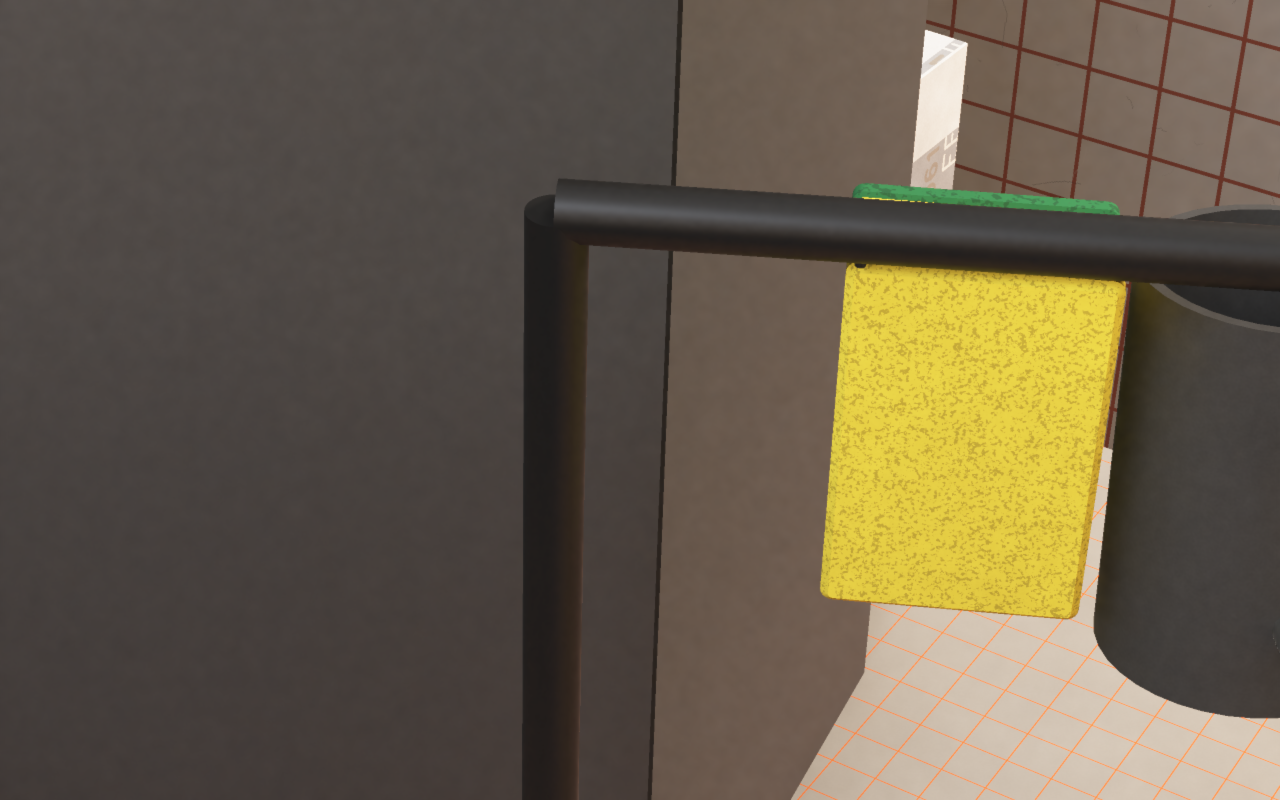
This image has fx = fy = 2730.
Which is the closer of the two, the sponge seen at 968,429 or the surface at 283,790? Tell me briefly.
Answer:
Going with the sponge seen at 968,429.
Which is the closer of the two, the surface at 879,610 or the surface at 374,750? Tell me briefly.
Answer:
Going with the surface at 374,750.
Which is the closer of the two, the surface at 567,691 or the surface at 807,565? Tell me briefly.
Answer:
Going with the surface at 567,691.
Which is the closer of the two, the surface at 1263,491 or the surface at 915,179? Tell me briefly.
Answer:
Going with the surface at 1263,491.
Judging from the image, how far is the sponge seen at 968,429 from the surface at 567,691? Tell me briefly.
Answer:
Close to 5.0 in.
